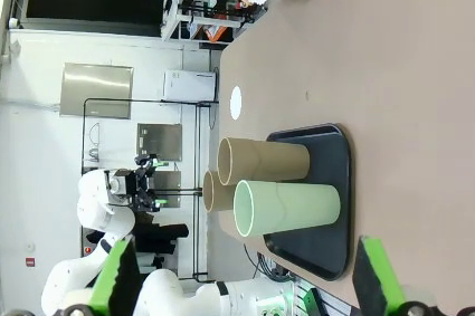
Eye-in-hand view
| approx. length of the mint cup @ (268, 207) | 17.4 cm. |
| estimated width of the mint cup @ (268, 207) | 7.3 cm. |
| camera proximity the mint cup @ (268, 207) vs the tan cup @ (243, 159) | The mint cup. |
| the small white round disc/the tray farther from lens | The small white round disc. |
